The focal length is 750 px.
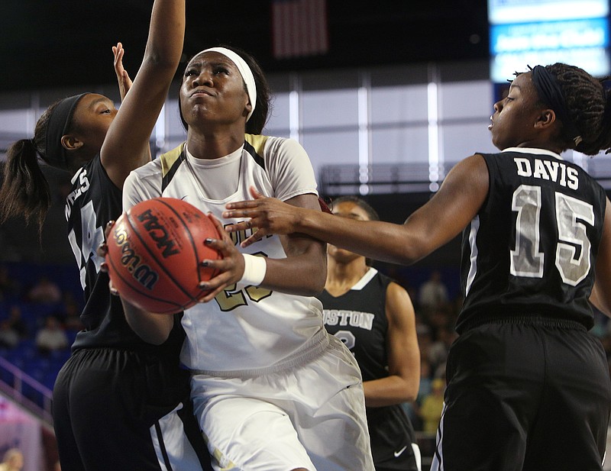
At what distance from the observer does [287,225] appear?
8.02ft

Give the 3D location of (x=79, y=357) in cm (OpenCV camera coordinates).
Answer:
(-89, 48, 294)

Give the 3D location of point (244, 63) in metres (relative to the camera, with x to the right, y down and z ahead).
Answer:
(-0.24, -0.68, 2.97)

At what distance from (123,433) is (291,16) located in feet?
41.2

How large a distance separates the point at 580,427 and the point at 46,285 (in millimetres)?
14539

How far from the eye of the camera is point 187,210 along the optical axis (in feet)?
7.57

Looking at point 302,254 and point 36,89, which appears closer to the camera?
point 302,254

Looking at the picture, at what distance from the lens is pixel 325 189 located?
53.3 feet

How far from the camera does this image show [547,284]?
105 inches

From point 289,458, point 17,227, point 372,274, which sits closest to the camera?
point 289,458

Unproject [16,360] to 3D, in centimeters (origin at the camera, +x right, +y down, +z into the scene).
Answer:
(-516, 224, 1334)

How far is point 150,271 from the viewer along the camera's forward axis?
222cm

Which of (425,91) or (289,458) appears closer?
(289,458)

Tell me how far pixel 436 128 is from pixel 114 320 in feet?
51.0

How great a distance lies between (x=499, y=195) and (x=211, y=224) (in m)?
1.06

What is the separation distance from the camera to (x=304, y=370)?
284 cm

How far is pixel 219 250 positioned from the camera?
2.25 metres

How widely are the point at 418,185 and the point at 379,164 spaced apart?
136 centimetres

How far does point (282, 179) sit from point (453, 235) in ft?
2.17

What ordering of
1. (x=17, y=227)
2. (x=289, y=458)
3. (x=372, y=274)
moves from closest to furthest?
1. (x=289, y=458)
2. (x=372, y=274)
3. (x=17, y=227)

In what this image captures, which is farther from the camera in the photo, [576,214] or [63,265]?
[63,265]

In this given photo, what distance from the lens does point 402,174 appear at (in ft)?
58.0

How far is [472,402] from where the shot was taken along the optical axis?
260 centimetres
